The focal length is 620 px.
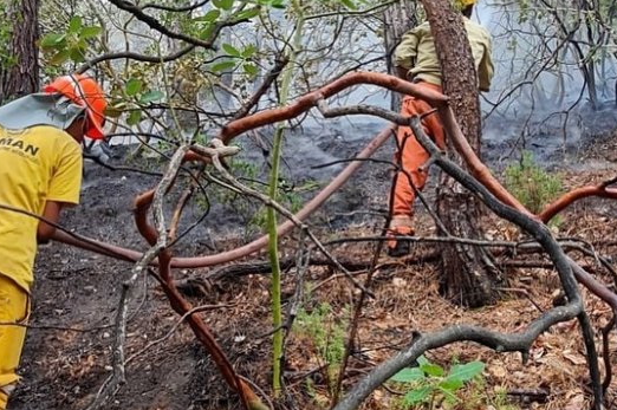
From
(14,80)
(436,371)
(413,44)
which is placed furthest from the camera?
(14,80)

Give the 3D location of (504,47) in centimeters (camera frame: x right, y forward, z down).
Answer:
(291, 921, -233)

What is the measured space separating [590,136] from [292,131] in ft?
11.8

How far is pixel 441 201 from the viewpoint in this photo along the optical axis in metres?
3.56

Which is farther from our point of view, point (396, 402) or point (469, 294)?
point (469, 294)

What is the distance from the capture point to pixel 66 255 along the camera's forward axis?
4.97 meters

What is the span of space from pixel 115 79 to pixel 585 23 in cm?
542

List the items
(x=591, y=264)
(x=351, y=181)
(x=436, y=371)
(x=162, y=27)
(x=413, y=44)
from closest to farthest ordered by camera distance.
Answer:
1. (x=436, y=371)
2. (x=162, y=27)
3. (x=591, y=264)
4. (x=413, y=44)
5. (x=351, y=181)

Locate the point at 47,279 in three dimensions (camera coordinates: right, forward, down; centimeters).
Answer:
(-190, 458, 55)

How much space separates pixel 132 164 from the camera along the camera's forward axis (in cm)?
642

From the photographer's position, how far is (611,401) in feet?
7.88

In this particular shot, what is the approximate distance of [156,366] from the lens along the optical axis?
3.30m

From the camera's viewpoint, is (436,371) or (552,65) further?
(552,65)

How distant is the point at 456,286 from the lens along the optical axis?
135 inches

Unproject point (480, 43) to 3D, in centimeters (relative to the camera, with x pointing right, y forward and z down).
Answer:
(123, 443, -115)

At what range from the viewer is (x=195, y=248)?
16.4 feet

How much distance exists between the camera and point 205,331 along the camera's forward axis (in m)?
2.26

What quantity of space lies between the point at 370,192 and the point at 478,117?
2.37 metres

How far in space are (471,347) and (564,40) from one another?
4.54 metres

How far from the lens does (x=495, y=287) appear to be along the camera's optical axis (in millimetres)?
3401

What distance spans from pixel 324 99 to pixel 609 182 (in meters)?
0.85

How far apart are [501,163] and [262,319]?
4127 mm

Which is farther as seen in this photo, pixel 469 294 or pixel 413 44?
pixel 413 44
